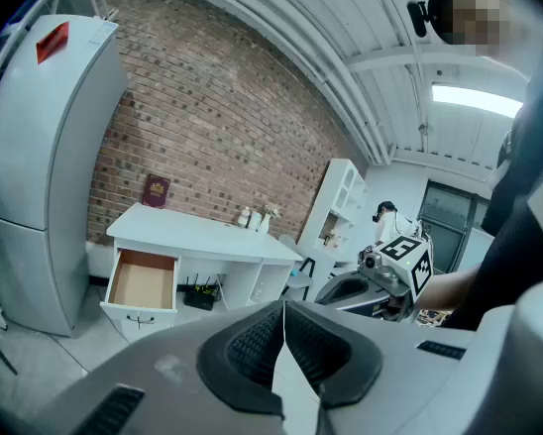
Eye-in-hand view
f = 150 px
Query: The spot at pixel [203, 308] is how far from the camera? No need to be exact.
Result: 111 centimetres or so.
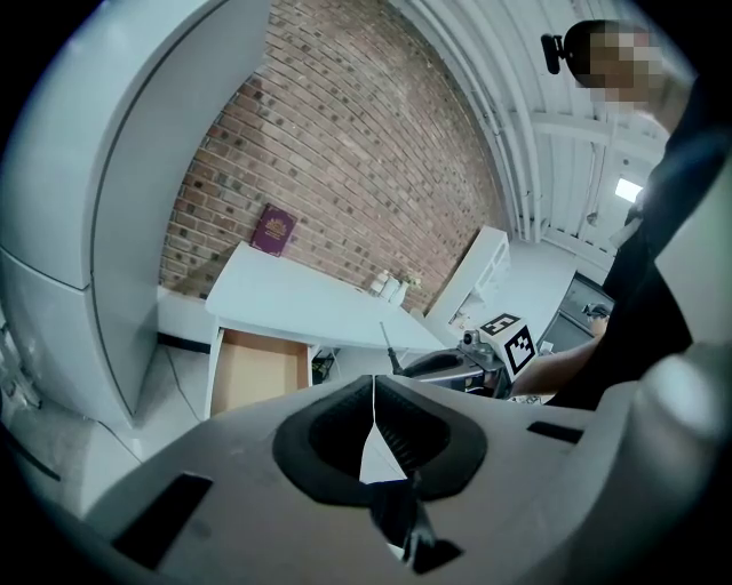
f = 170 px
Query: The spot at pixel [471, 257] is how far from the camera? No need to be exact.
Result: 163 centimetres or so.
